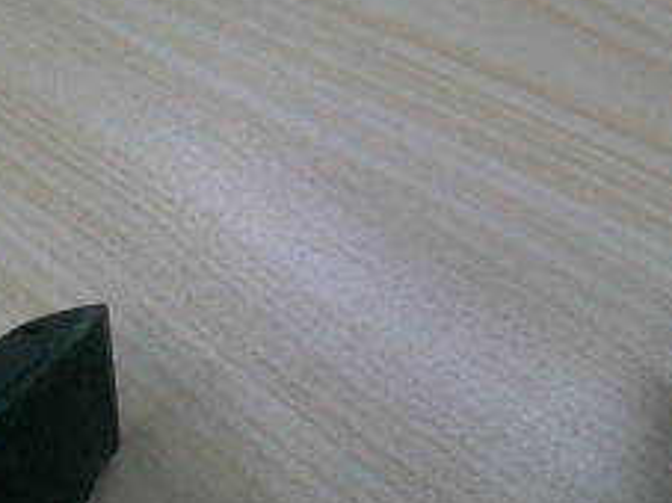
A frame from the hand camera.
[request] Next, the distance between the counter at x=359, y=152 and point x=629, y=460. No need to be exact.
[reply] about 7 cm
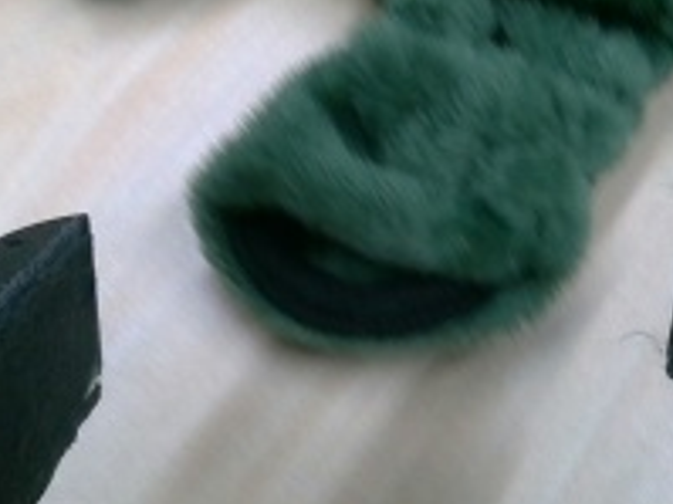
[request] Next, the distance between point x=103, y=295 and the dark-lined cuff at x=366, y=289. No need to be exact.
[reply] about 5 cm
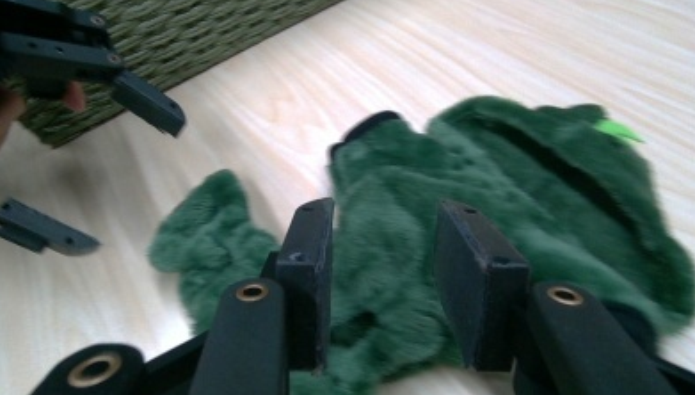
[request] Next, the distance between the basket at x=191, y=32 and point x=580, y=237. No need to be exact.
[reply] about 30 cm
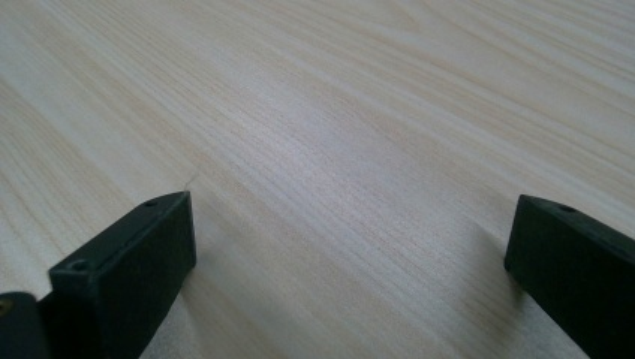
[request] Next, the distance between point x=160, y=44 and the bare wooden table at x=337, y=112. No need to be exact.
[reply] about 9 cm
